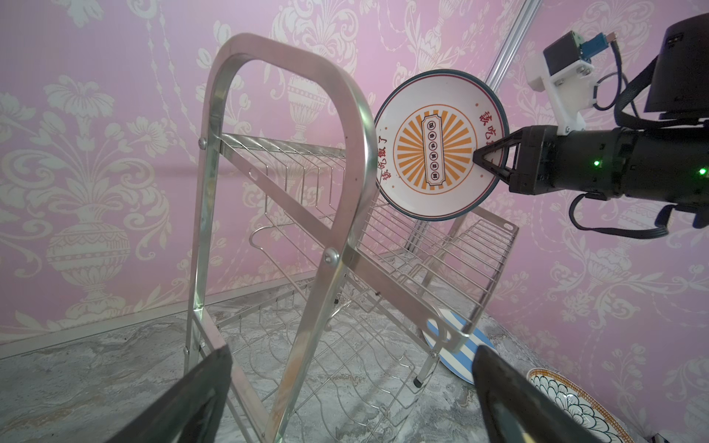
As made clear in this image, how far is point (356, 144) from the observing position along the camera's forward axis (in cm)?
12.5

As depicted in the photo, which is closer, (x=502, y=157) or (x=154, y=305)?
(x=502, y=157)

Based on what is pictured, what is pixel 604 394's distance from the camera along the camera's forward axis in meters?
0.64

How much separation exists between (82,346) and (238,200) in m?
0.28

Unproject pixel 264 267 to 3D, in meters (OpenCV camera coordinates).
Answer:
(-0.199, 0.105, 0.565)

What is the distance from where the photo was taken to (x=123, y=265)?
1.247ft

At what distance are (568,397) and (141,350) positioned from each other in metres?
0.83

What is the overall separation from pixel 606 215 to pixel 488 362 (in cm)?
80.4

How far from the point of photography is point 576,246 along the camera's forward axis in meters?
0.67

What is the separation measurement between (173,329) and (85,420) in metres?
0.13

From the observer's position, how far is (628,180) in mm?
212

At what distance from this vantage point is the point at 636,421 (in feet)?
1.97

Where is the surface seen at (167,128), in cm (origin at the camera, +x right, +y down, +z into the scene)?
(-24.8, -11.3, 33.4)

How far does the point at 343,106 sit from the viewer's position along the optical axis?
0.13 m

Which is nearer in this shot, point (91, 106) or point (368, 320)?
point (91, 106)

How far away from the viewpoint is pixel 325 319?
0.16 metres

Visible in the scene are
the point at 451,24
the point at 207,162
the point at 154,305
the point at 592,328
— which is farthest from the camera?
the point at 592,328

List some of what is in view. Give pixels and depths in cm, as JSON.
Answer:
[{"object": "dish rack", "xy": [333, 253], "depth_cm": 14.0}, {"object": "sunburst plate", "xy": [432, 150], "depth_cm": 37.8}]
